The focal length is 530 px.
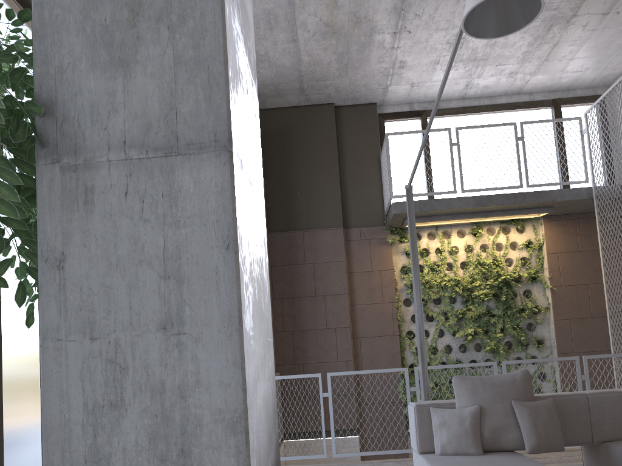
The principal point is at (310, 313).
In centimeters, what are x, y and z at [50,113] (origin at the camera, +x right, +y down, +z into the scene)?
(-53, -41, 109)

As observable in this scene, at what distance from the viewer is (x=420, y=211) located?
7.33 m

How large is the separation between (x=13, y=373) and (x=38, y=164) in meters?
3.38

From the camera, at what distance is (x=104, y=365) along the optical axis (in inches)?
41.1

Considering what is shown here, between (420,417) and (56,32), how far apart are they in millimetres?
3343

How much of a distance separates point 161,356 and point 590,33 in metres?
7.95

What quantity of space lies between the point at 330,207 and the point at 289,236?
2.50 feet

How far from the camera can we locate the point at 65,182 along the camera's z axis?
3.54 feet

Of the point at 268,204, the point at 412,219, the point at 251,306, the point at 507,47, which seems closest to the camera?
the point at 251,306

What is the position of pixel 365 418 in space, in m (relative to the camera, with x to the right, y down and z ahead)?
(0.81, 1.58, 7.98)

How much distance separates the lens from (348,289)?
815 centimetres

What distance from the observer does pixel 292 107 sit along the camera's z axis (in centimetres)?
832

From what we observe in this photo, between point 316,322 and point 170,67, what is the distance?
22.8ft

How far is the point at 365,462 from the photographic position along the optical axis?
19.3ft

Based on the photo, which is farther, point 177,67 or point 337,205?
point 337,205

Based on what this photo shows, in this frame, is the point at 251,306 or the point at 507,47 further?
the point at 507,47

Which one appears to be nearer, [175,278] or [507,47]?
[175,278]

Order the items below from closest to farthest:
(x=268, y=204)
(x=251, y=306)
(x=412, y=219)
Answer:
1. (x=251, y=306)
2. (x=412, y=219)
3. (x=268, y=204)

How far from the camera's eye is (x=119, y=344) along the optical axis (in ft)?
3.43

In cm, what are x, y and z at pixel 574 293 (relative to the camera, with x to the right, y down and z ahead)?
(393, -30, 794)

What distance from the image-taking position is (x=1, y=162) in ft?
3.71

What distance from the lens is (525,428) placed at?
354cm

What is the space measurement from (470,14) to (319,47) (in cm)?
425
